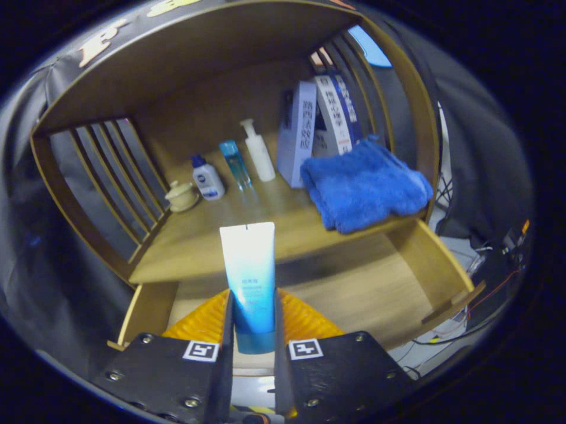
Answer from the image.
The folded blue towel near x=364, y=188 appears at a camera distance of 0.240 m.
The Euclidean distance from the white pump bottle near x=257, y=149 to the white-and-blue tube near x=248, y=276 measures 0.394 m.
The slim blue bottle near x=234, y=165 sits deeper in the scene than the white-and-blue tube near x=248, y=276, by 0.325 m.
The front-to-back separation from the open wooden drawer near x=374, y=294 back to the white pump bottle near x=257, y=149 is 0.183 m.
